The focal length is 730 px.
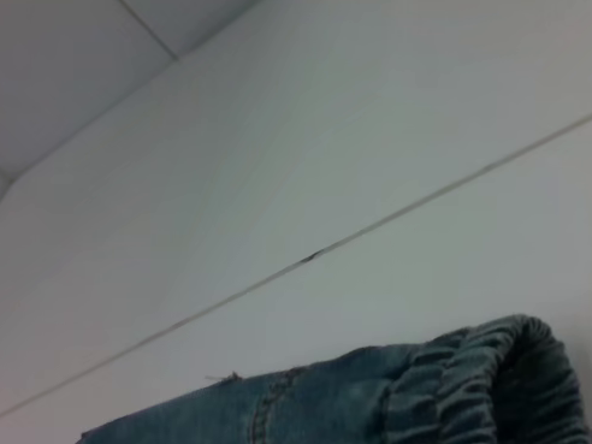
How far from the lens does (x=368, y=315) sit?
0.355 metres

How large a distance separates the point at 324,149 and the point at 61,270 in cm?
34.8

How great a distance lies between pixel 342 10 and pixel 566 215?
433 millimetres

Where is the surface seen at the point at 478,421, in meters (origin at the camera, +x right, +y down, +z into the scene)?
(0.055, 0.060, 0.219)

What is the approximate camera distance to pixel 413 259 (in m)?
0.361

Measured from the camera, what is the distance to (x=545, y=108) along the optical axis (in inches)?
14.63

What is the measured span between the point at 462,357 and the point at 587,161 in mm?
137

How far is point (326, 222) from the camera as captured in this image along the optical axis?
0.444 meters

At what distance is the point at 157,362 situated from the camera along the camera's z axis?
469mm

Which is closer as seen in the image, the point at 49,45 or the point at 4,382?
the point at 4,382

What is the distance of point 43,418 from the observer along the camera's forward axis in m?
0.527

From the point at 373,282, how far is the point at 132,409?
0.179 m

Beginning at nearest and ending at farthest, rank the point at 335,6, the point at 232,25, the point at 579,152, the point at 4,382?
the point at 579,152, the point at 4,382, the point at 335,6, the point at 232,25

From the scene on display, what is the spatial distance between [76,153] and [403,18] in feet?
2.000

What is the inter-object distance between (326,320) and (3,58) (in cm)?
80.8

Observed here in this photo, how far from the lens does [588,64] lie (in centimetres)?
37.2

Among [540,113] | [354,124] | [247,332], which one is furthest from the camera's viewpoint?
[354,124]

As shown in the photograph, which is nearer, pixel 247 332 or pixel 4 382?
pixel 247 332

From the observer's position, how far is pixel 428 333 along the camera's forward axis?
1.045 ft

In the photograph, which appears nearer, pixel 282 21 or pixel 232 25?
pixel 282 21

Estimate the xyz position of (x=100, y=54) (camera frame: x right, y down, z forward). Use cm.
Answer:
(-26.3, -22.5, 99.0)

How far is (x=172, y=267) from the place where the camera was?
1.815 ft

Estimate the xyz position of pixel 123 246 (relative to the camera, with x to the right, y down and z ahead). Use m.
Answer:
(-0.155, 0.022, 0.662)
